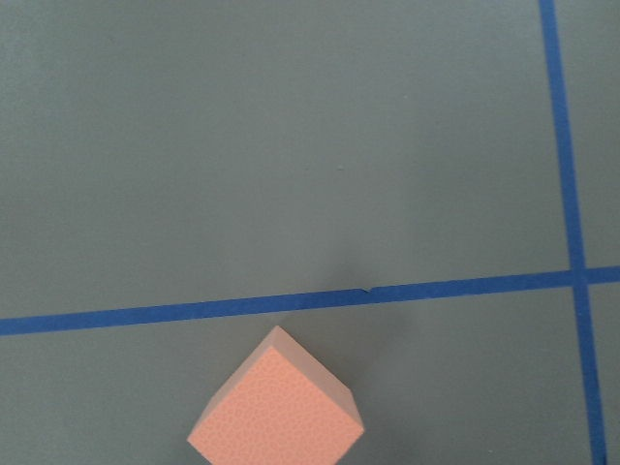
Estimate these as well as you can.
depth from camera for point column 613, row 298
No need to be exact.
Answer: That's 0.28 m.
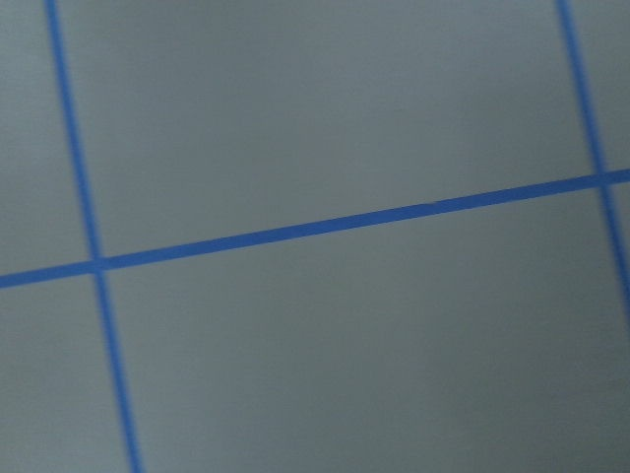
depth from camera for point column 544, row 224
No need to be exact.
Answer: That's 0.35 m.
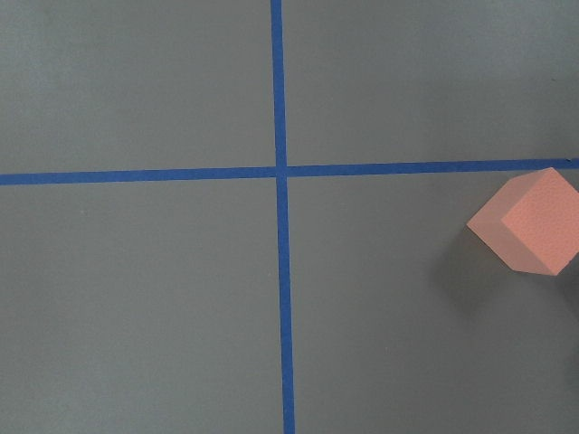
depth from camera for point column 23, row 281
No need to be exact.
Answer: That's 0.38 m.
